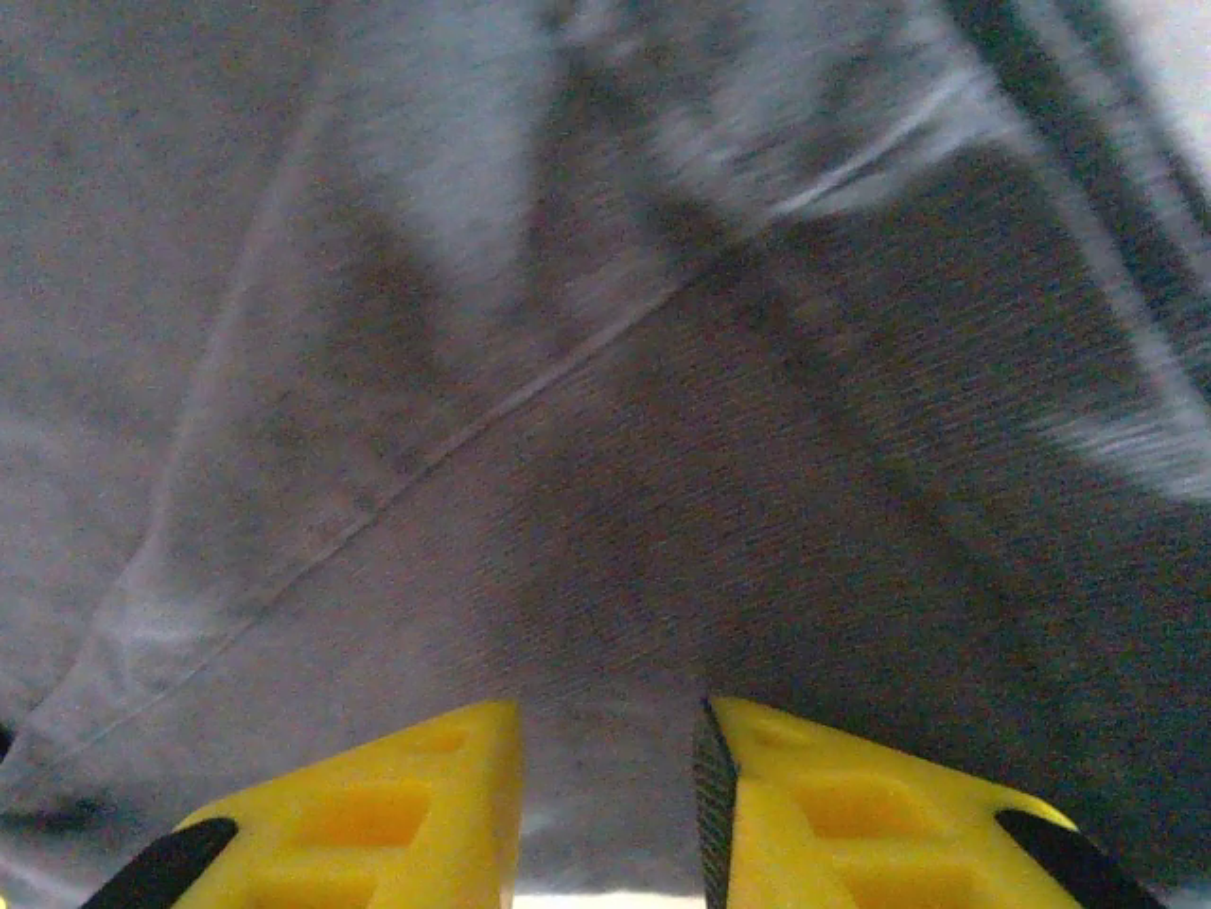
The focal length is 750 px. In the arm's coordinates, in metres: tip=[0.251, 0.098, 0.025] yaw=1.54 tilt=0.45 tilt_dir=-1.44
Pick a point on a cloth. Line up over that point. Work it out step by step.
Cloth: at (598, 360)
Where the gripper would land: (656, 652)
Error right in the picture ≈ -0.007 m
Error up in the picture ≈ 0.044 m
Picture right, in the arm's axes = (cos(yaw), sin(yaw)) = (cos(1.54), sin(1.54)) = (0.031, 1.000)
Picture up, in the arm's axes = (-sin(yaw), cos(yaw)) = (-1.000, 0.031)
Move = error right · picture right + error up · picture up = -0.007 · (0.031, 1.000) + 0.044 · (-1.000, 0.031) = (-0.044, -0.006) m
Target = tip + move = (0.251, 0.098) + (-0.044, -0.006) = (0.207, 0.092) m
Length of the move = √((-0.044)² + (-0.006)²) = 0.044 m
Lined up to begin with (within 0.02 m)? 0.044 ≥ 0.02, so no
